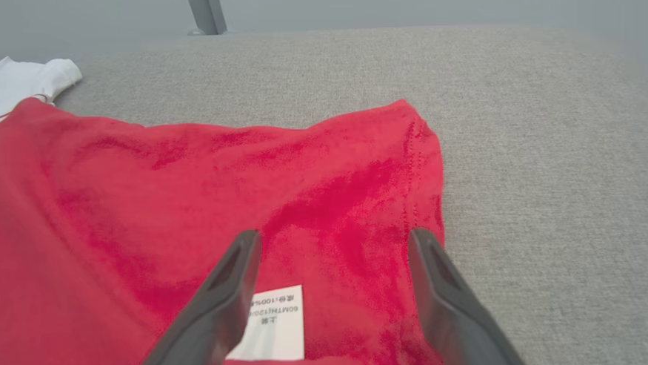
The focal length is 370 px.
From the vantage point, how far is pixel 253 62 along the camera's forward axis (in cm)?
30.1

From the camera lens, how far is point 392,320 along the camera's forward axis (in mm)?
134

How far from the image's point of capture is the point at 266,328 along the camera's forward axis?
5.02 inches

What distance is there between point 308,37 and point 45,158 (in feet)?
0.761

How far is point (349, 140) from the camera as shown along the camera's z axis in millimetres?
198

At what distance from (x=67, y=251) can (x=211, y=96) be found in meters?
0.138

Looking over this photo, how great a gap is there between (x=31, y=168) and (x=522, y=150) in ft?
0.892

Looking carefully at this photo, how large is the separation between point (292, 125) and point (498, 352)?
18.8 cm

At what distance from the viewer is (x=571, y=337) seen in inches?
5.34

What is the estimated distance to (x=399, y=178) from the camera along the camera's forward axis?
0.180m

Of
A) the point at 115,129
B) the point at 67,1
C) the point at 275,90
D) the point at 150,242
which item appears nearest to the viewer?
the point at 150,242

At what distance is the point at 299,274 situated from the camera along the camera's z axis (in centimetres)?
14.7

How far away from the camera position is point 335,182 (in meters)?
0.175

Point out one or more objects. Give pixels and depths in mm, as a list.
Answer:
- label [273,333]: 126 mm

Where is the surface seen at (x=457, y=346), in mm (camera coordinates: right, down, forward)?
(26, 32, 69)

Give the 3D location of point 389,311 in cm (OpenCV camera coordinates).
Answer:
(2.5, 5.0, 13.8)

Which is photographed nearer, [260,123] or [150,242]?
[150,242]

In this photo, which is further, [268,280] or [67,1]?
[67,1]
